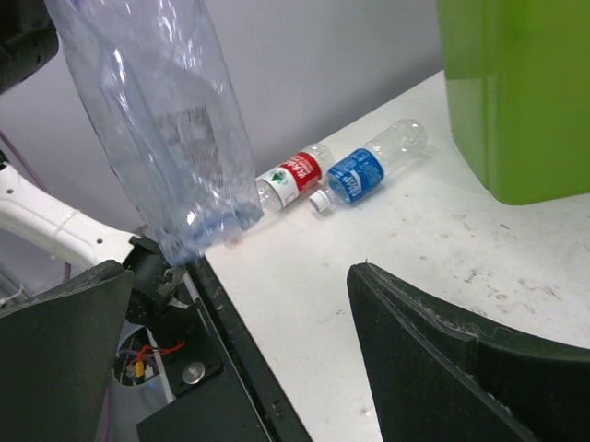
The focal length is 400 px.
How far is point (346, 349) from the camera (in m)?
0.457
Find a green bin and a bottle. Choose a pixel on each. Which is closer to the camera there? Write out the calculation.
Green bin: at (543, 54), depth: about 38.8 cm
Bottle: at (374, 161), depth: about 61.3 cm
Depths: 38.8 < 61.3
Closer: green bin
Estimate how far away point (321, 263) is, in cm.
56.8
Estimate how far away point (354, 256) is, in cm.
55.5
